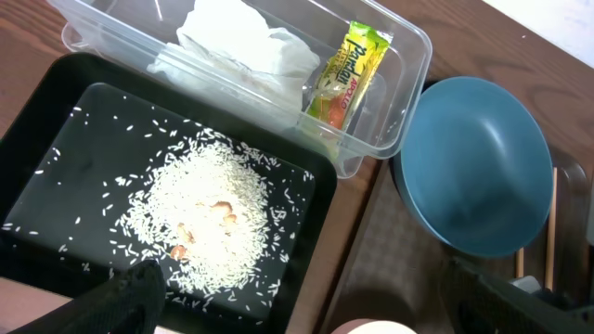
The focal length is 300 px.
Query: Which side would I find the small pale blue bowl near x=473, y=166 on relative to my fingers, left or right?
Result: Right
Query: Along the tool's pointing axis, how far past the tip is the small pale blue bowl? Measure in cm.
Result: 27.3 centimetres
